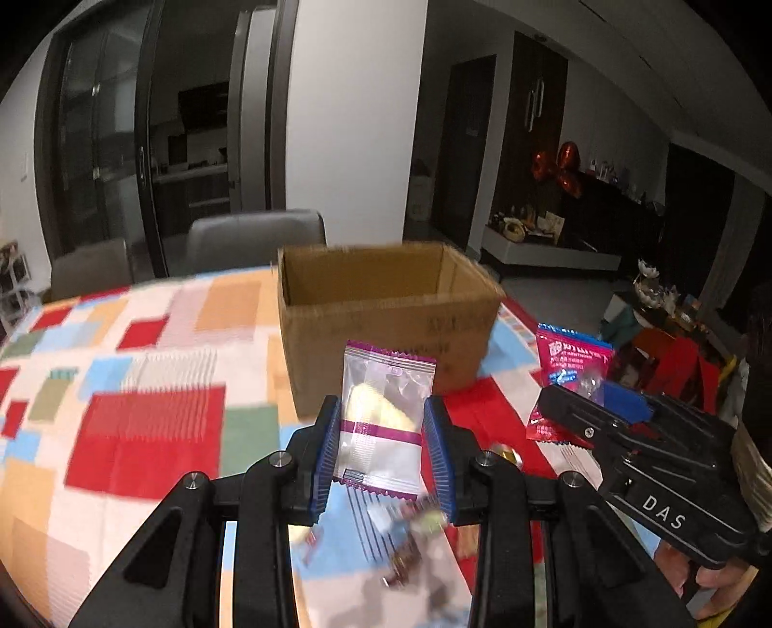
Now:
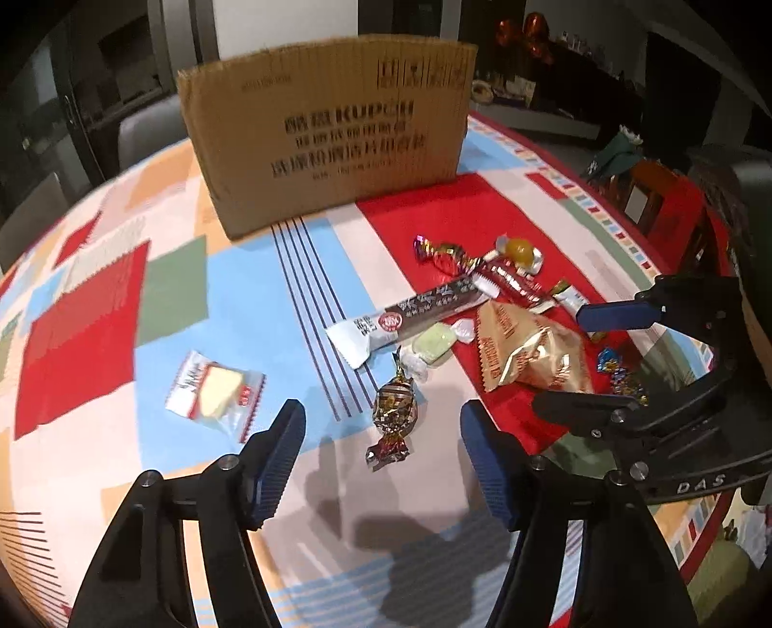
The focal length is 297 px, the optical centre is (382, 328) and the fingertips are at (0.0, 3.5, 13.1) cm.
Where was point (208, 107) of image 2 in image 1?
[302, 339]
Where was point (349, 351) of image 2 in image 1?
[380, 524]
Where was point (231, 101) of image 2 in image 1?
[319, 339]
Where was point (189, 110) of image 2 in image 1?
[287, 336]
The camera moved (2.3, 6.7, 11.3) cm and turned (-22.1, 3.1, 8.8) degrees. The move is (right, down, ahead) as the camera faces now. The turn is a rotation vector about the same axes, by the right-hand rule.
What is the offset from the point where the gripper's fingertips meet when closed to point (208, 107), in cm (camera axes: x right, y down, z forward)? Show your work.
Same point in image 1: (302, 339)
Lens distortion: too large to triangulate
Depth ≈ 12.6 cm
Right of the camera ≈ -11.2 cm
Down from the camera ≈ -14.2 cm
From the fingertips = (right, down, depth) − fingertips = (-11.2, -14.2, 12.6) − (0.0, 3.5, 13.1) = (-11.2, -17.7, -0.5) cm
Between the fingers? no
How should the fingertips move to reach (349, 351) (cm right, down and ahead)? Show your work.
Same point in image 1: (380, 524)
Lens distortion: too large to triangulate
Depth ≈ 17.0 cm
Right of the camera = (x − centre x) × depth ÷ focal length = (349 − 382) × 17.0 ÷ 297 = -1.9 cm
Down from the camera = (y − centre y) × depth ÷ focal length = (351 − 328) × 17.0 ÷ 297 = 1.3 cm
From the fingertips = (right, down, depth) − fingertips = (-1.9, 1.3, 17.0) − (0.0, 3.5, 13.1) = (-1.9, -2.2, 3.9) cm
Between the fingers? no
